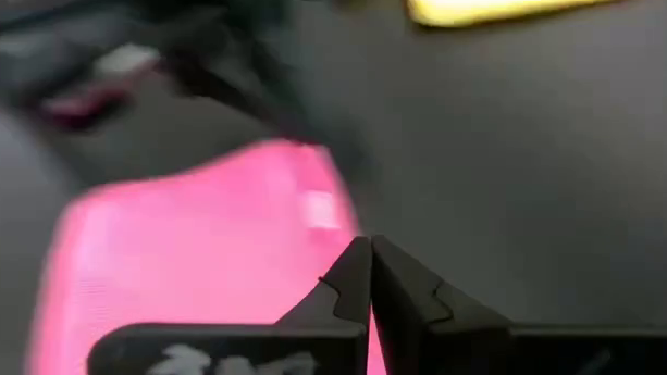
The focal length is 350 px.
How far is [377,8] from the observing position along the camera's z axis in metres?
0.325

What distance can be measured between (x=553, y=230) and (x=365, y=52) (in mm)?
190

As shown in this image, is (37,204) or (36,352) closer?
(36,352)

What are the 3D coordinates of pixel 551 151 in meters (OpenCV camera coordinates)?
(0.124, -0.020, 0.200)

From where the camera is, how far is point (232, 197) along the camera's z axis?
0.203m

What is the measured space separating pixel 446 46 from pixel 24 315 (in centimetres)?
32.0

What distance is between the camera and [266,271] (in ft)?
0.580

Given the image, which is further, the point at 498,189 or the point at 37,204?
the point at 37,204

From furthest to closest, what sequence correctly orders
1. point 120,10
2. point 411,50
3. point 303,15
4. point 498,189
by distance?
1. point 303,15
2. point 411,50
3. point 498,189
4. point 120,10

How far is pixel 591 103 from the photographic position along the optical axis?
21.8 centimetres

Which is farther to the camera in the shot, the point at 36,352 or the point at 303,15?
the point at 303,15

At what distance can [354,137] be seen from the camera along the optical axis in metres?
0.228

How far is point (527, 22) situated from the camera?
0.281 meters

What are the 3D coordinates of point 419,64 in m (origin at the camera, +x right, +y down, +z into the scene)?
(0.064, -0.092, 0.266)

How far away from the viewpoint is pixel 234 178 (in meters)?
0.210

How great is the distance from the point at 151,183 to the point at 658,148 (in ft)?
0.950

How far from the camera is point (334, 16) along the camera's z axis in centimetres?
32.6

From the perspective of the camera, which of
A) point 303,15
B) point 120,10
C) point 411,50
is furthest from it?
point 303,15

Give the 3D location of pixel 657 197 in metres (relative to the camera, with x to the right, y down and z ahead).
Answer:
(0.161, 0.005, 0.174)

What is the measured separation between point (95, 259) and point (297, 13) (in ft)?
0.892

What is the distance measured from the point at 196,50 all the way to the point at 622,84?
0.841 ft

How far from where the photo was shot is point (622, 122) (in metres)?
0.207

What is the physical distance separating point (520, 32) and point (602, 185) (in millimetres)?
151
